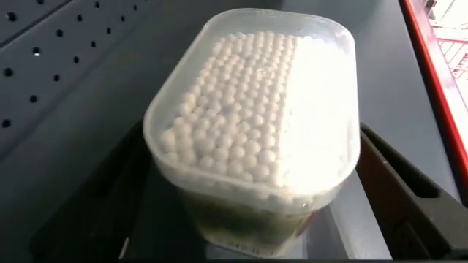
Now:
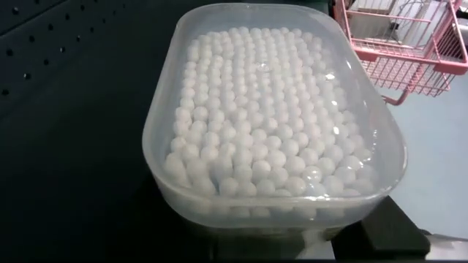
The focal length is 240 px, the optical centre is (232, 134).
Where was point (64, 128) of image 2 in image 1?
[101, 141]
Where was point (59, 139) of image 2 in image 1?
[96, 155]
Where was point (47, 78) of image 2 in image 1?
[78, 78]
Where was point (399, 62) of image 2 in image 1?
[456, 45]
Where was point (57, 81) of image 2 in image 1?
[89, 82]
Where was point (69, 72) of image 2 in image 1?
[102, 71]
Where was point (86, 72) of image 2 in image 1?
[120, 70]
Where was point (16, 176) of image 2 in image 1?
[51, 203]
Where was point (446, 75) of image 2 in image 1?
out of view
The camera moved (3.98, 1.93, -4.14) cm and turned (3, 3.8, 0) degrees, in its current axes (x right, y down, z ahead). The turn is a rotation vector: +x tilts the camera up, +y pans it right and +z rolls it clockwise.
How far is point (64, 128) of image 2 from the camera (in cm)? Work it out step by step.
In image 1: (101, 141)
Lens distortion: small
Corrected for the turn = (101, 141) rotated by (-3, -3.8, 0) degrees = (79, 154)
Shift in y = 154 - 128 = 26 px
Pixels from centre = 154 - 134 = 20 px
Depth = (focal length · move down - pixels from centre · move ahead) / shift = (240 · 1.93 - 20 · (-4.14)) / 26 = (463.2 - (-82.8)) / 26 = 546 / 26 = 21.0 cm
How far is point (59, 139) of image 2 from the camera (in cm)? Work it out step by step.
In image 1: (96, 155)
Lens distortion: small
Corrected for the turn = (96, 155) rotated by (-3, -3.8, 0) degrees = (73, 169)
Shift in y = 169 - 139 = 30 px
Pixels from centre = 169 - 134 = 35 px
Depth = (focal length · move down - pixels from centre · move ahead) / shift = (240 · 1.93 - 35 · (-4.14)) / 30 = (463.2 - (-144.9)) / 30 = 608.1 / 30 = 20.3 cm
